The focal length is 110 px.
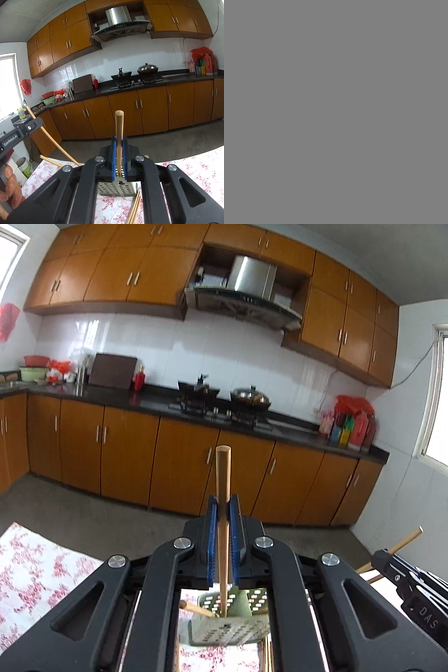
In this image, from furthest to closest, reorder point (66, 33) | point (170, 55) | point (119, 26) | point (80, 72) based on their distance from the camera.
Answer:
point (80, 72), point (170, 55), point (66, 33), point (119, 26)

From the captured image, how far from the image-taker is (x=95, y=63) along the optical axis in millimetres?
1818

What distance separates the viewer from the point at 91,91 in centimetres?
176.1

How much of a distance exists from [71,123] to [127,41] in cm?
170.1

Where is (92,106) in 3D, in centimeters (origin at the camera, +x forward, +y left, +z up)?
(149.5, 28.4, 7.5)

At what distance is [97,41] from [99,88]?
846 mm

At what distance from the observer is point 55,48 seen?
1458 mm

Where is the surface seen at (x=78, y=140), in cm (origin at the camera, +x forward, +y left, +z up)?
(190.4, 64.8, -53.7)

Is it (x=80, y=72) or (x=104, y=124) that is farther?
(x=80, y=72)

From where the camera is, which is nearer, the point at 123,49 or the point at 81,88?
the point at 123,49

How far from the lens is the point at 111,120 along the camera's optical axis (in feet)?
4.980

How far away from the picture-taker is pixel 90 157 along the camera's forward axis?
1389mm

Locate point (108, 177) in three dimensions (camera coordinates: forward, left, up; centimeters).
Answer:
(6.6, 0.3, -4.7)

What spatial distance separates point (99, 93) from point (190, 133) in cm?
146.1

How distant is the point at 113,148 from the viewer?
0.093 meters

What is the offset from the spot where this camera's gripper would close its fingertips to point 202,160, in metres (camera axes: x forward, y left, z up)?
(0.146, -0.353, -0.160)

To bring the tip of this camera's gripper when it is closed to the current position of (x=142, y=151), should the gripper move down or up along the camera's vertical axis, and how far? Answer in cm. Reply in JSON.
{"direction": "down", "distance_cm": 47.4}

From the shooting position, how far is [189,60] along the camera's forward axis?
137.3cm

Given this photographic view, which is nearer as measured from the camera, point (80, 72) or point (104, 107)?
point (104, 107)

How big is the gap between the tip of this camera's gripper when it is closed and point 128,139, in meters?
1.532

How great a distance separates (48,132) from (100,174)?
1957 millimetres

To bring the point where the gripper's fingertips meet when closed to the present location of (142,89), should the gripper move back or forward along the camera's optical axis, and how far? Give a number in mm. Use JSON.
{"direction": "forward", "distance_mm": 1130}

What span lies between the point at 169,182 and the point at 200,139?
155.4 centimetres

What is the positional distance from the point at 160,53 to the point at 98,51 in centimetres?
111.0

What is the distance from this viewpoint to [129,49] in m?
1.586

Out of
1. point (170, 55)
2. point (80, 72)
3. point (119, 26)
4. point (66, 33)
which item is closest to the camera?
point (119, 26)

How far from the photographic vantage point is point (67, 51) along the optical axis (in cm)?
144.7
